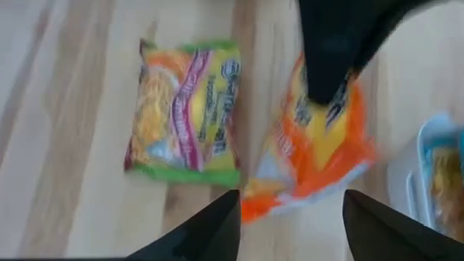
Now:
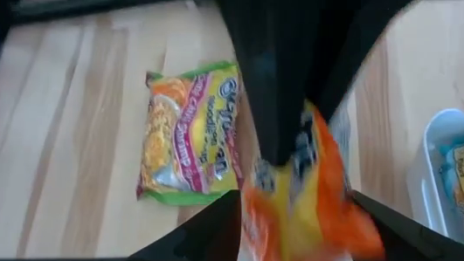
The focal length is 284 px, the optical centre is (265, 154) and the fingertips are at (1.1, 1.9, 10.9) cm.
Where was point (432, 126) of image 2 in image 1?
[425, 128]
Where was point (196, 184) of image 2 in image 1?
[192, 162]
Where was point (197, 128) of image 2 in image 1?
[196, 105]
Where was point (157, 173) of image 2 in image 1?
[151, 146]
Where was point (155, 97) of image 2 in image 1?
[151, 68]
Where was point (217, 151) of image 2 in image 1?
[216, 131]
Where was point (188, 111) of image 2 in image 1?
[187, 87]
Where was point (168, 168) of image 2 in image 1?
[163, 143]
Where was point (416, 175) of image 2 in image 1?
[401, 170]
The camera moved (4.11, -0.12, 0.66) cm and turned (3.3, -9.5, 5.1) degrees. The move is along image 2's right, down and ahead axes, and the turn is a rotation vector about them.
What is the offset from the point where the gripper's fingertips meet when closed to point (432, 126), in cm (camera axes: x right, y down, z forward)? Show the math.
In image 1: (425, 128)
Lens distortion: small
With the camera's turn undone = (425, 128) rotated by (-3.3, 9.5, -5.1) degrees = (490, 124)
Disparity in x = 490 - 432 = 58 px
Pixels from centre = 490 - 265 = 225 px
Depth = (focal length * move right - pixels from centre * move ahead) / disparity = (284 * 4.11 - 225 * 0.66) / 58 = (1167.24 - 148.5) / 58 = 1018.74 / 58 = 17.6 cm
Right of the camera: about 10.5 cm
Down from the camera: about -1.8 cm
From the fingertips = (right, down, depth) - fingertips = (10.5, -1.8, 17.6) - (1.1, 1.9, 10.9) = (9.4, -3.7, 6.7) cm
Is that point where the fingertips would close? no
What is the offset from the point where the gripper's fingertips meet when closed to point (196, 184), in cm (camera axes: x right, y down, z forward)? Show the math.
In image 1: (192, 162)
Lens distortion: small
With the camera's turn undone = (192, 162) rotated by (-3.3, 9.5, -5.1) degrees = (242, 182)
Disparity in x = 242 - 196 = 46 px
Pixels from centre = 242 - 265 = -23 px
Depth = (focal length * move right - pixels from centre * move ahead) / disparity = (284 * 4.11 - (-23) * 0.66) / 46 = (1167.24 - (-15.18)) / 46 = 1182.42 / 46 = 25.7 cm
Right of the camera = (x - centre x) * depth / focal length = (196 - 265) * 25.7 / 284 = -6.2 cm
Down from the camera = (y - centre y) * depth / focal length = (184 - 154) * 25.7 / 284 = 2.7 cm
From the fingertips = (right, down, depth) - fingertips = (-6.2, 2.7, 25.7) - (1.1, 1.9, 10.9) = (-7.3, 0.8, 14.8) cm
Is that point where the fingertips would close? no
